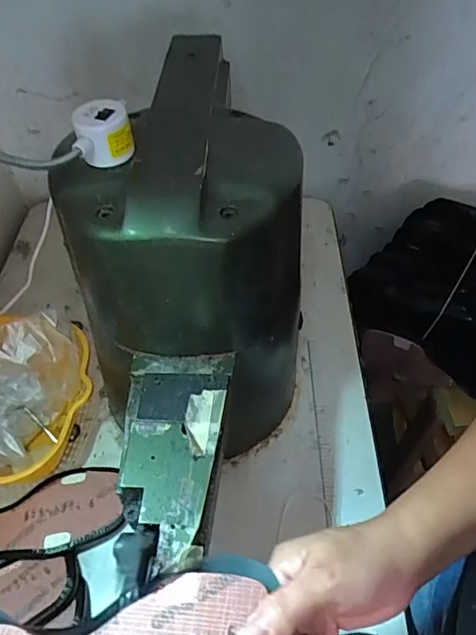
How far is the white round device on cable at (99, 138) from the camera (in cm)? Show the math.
Edges: (103, 98), (103, 168)
True size ≈ 5.0 cm
Size in pixels = 168 − 98 = 70 px
Focal length ≈ 510 px
Distance from the camera = focal length × true size / size in pixels = 510 × 5.0 / 70 = 36.4 cm
